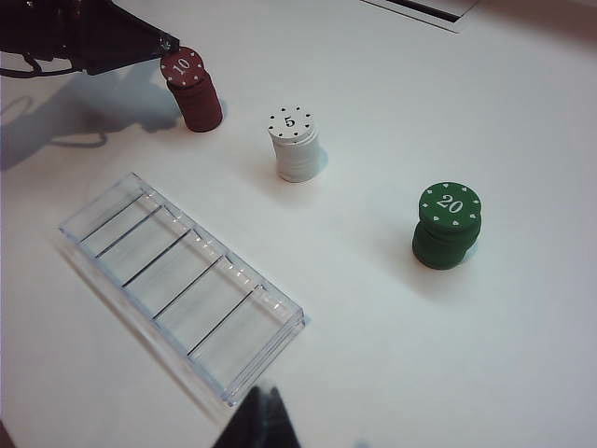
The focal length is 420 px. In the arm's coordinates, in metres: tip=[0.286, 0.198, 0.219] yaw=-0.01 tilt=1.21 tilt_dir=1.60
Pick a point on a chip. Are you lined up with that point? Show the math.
Chip: pixel (183, 66)
Spot straight below the gripper: below the picture
Error right in the picture ≈ -0.121 m
Error up in the picture ≈ 0.322 m
Picture right, in the arm's axes = (cos(yaw), sin(yaw)) = (cos(-0.01), sin(-0.01)) = (1.000, -0.010)
Picture up, in the arm's axes = (-sin(yaw), cos(yaw)) = (0.010, 1.000)
Move = error right × picture right + error up × picture up = -0.121 × (1.000, -0.010) + 0.322 × (0.010, 1.000) = (-0.118, 0.323) m
Target = tip + move = (0.286, 0.198) + (-0.118, 0.323) = (0.168, 0.521) m
Distance to move = √((-0.118)² + 0.323²) = 0.344 m
Lined up (within 0.02 m)? 0.344 ≥ 0.02, so no
